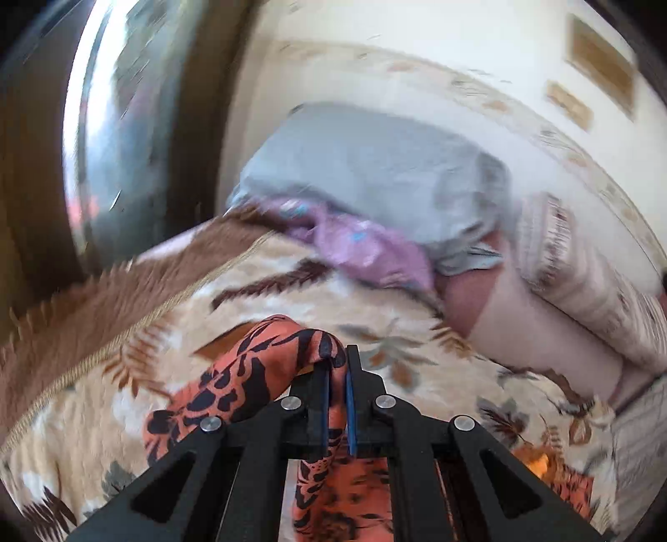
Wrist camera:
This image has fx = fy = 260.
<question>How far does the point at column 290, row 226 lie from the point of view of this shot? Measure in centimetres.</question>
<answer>50.2 cm</answer>
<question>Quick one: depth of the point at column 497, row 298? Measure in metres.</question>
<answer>0.457 m</answer>
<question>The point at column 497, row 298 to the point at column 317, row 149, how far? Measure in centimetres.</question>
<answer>52.5 cm</answer>
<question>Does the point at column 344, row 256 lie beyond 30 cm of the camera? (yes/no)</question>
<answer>Yes</answer>
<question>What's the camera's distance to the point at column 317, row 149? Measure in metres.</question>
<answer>0.546 m</answer>
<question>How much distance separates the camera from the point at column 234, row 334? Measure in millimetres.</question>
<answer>323 mm</answer>
